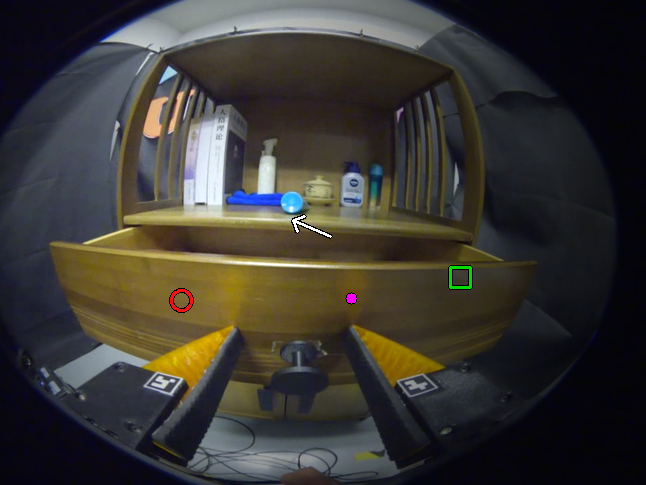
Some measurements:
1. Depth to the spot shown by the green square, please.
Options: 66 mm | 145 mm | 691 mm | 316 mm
145 mm
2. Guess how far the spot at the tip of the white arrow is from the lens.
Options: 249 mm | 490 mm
249 mm
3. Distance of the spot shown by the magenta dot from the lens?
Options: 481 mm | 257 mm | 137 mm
137 mm
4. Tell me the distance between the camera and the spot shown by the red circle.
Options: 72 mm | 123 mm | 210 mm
123 mm
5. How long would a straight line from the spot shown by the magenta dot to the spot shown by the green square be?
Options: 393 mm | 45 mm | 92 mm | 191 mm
92 mm
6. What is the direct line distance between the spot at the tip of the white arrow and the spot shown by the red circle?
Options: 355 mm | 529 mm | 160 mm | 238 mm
160 mm
